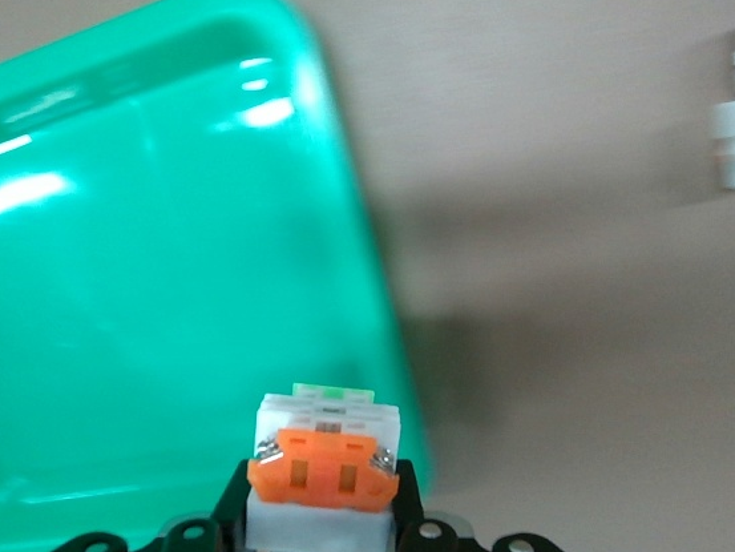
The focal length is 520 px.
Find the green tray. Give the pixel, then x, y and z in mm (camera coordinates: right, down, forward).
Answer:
[126,303], at (-134, 16, 282)

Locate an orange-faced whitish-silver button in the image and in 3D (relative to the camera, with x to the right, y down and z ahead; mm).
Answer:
(323, 471), at (-11, 48, 125)

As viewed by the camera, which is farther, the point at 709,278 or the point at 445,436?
the point at 445,436

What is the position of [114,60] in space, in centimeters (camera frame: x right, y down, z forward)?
(-10.9, -9.3, 22.2)

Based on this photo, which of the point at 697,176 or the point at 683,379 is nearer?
the point at 697,176

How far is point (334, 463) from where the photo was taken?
0.124m

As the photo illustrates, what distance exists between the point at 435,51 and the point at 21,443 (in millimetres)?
338

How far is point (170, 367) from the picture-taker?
0.288 meters

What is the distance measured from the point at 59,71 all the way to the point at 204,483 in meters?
0.230

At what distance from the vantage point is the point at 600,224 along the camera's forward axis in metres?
0.235

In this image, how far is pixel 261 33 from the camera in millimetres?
212

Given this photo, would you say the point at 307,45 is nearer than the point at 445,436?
Yes

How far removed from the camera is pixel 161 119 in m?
0.252

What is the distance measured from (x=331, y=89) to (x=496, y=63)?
7.3 centimetres

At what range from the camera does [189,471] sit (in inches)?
11.96

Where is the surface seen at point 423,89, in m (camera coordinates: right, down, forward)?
(0.025, -0.082, 0.231)

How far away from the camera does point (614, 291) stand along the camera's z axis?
241mm

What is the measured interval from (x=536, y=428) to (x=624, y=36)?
0.184 m

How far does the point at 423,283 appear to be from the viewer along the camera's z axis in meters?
0.254
